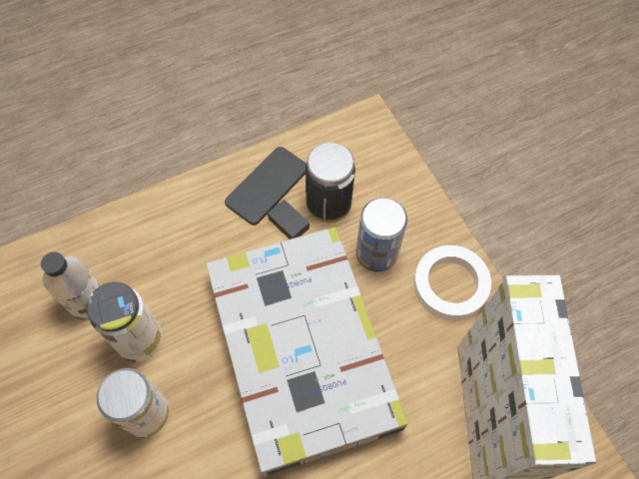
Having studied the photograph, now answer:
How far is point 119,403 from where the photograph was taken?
0.796 m

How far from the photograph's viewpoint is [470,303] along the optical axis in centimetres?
96.0

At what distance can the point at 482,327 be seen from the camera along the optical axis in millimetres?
814

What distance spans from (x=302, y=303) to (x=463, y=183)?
112.6cm

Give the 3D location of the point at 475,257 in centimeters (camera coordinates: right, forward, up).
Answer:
(23.6, 99.2, -2.8)

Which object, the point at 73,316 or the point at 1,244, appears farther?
the point at 1,244

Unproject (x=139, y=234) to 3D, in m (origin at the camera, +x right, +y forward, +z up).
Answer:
(-0.283, 1.031, 0.009)

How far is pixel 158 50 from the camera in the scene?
213.5cm

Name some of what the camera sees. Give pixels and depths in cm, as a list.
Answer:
- jar [329, 182]: 93.0 cm
- can [380, 234]: 89.9 cm

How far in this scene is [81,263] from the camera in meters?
0.892

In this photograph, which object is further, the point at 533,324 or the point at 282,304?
the point at 282,304

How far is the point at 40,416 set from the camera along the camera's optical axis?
908mm

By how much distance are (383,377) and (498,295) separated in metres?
0.219

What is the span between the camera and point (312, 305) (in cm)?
92.6

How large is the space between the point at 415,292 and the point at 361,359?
15.3 cm

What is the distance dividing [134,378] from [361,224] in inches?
14.19

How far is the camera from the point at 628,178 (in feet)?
6.363

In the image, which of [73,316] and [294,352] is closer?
[294,352]
